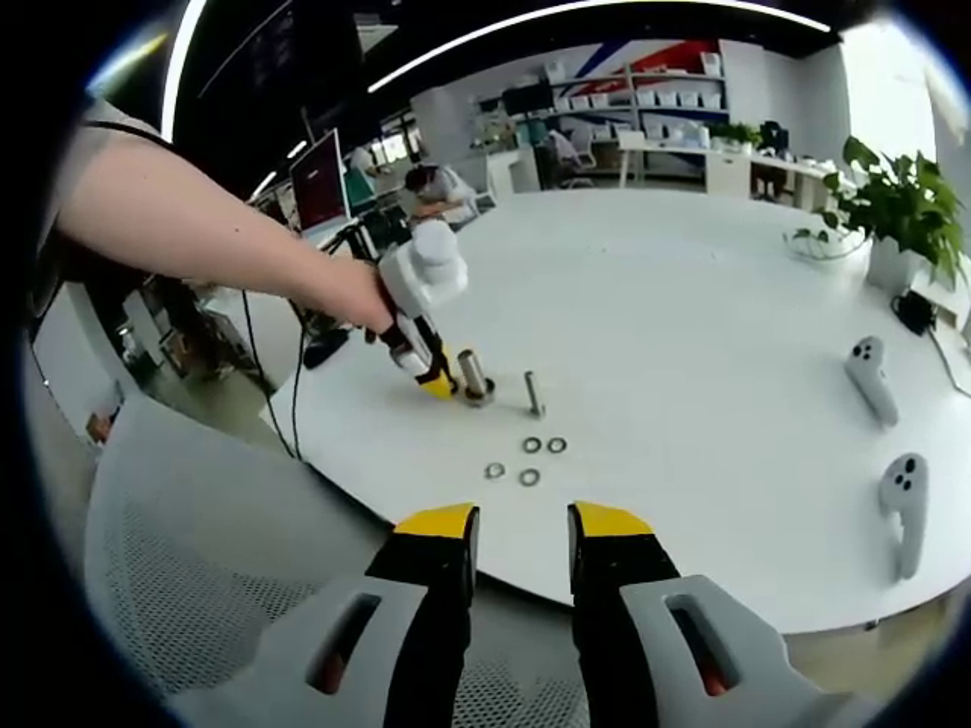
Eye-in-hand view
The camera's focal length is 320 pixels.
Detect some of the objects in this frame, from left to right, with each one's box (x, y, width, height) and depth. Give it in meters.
- black computer monitor: [290, 129, 59, 108], 0.668 m
- metal cylinder: [458, 349, 31, 48], 0.360 m
- black computer monitor: [502, 82, 52, 33], 2.907 m
- metal washer: [519, 469, 23, 18], 0.289 m

